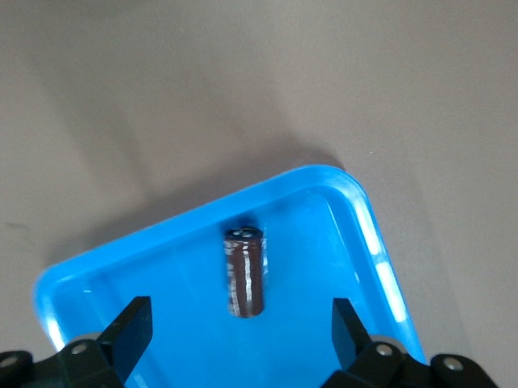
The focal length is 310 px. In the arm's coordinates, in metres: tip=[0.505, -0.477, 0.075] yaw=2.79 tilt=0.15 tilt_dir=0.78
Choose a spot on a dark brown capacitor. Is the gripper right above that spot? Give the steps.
Dark brown capacitor: pixel (244, 271)
Going straight down, the gripper lands at: (251, 268)
Gap right in the image ≈ -0.005 m
Gap up in the image ≈ -0.001 m
Image right, in the arm's axes = (cos(yaw), sin(yaw)) = (cos(2.79), sin(2.79)) = (-0.939, 0.344)
Image up, in the arm's axes = (-sin(yaw), cos(yaw)) = (-0.344, -0.939)
Move = gap right × image right + gap up × image up = -0.005 × (-0.939, 0.344) + (-0.001) × (-0.344, -0.939) = (0.005, -0.001) m
New position = tip + move = (0.505, -0.477) + (0.005, -0.001) = (0.510, -0.478) m
Length of the move = √(0.005² + (-0.001)²) = 0.005 m
Lined up (within 0.02 m)? 0.005 < 0.02, so yes
